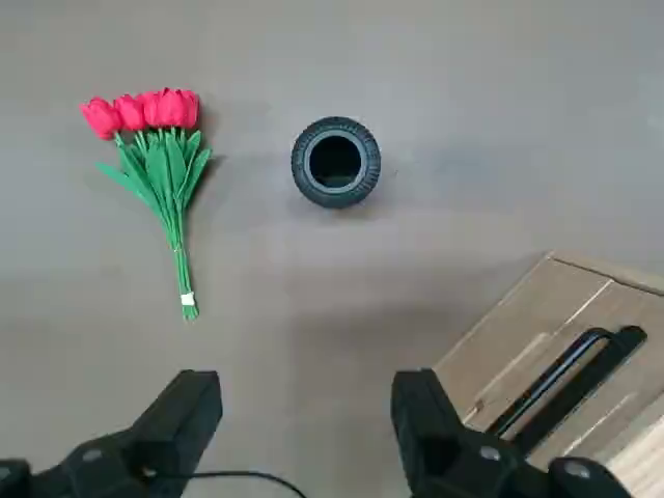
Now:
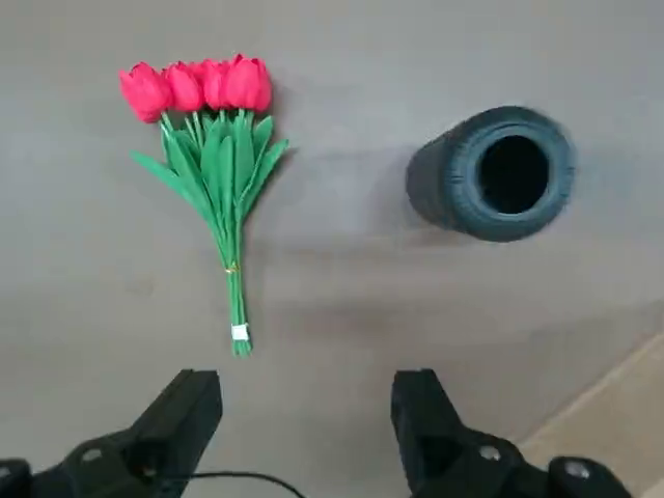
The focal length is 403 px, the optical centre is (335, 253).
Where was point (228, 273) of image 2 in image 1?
[175, 252]
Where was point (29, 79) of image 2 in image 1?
[16, 111]
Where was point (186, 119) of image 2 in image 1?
[135, 136]
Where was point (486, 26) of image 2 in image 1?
[360, 54]
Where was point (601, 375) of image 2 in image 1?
[475, 321]
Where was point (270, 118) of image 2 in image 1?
[198, 133]
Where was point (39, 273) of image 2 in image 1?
[29, 262]
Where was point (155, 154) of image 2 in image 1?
[115, 164]
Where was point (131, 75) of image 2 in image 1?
[88, 106]
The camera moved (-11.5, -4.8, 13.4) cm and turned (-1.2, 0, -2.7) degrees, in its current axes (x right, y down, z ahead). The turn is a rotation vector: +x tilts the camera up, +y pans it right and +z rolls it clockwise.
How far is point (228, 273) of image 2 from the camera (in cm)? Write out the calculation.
In image 1: (175, 252)
Lens distortion: small
Corrected for the turn = (175, 252) rotated by (1.2, 0, 2.7) degrees = (175, 236)
Shift in x = 175 - 228 = -53 px
Pixels from centre = 175 - 335 = -160 px
Depth = (focal length * move right - pixels from centre * move ahead) / shift = (403 * (-11.5) - (-160) * 13.4) / (-53) = (-4634.5 - (-2144)) / (-53) = -2490.5 / (-53) = 47.0 cm
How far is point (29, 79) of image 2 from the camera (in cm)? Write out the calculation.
In image 1: (16, 111)
Lens distortion: small
Corrected for the turn = (16, 111) rotated by (1.2, 0, 2.7) degrees = (21, 86)
Shift in x = 21 - 29 = -8 px, too small to triangulate
Estimated depth ≈ 46.0 cm
